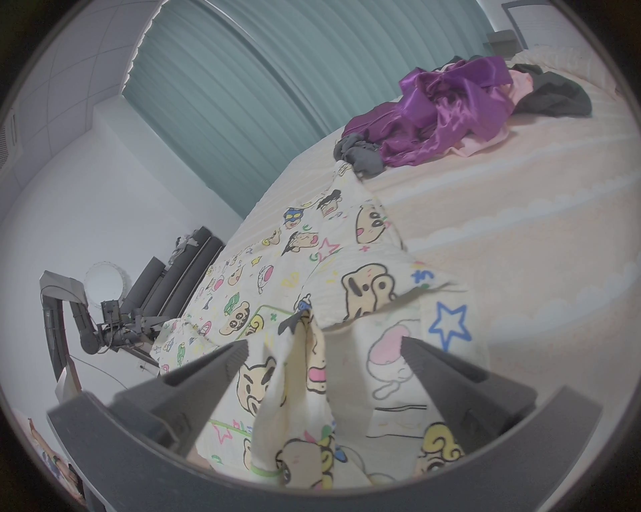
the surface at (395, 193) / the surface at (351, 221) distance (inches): 3
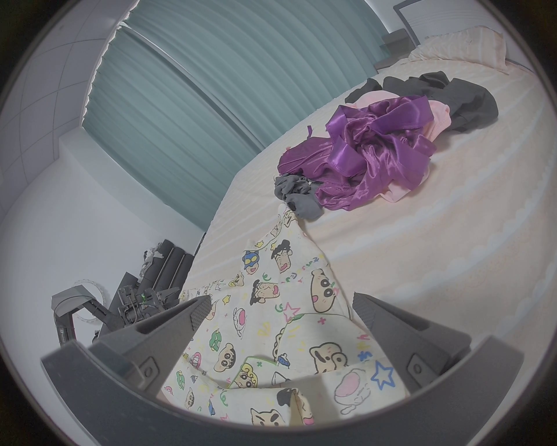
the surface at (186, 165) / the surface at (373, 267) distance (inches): 79
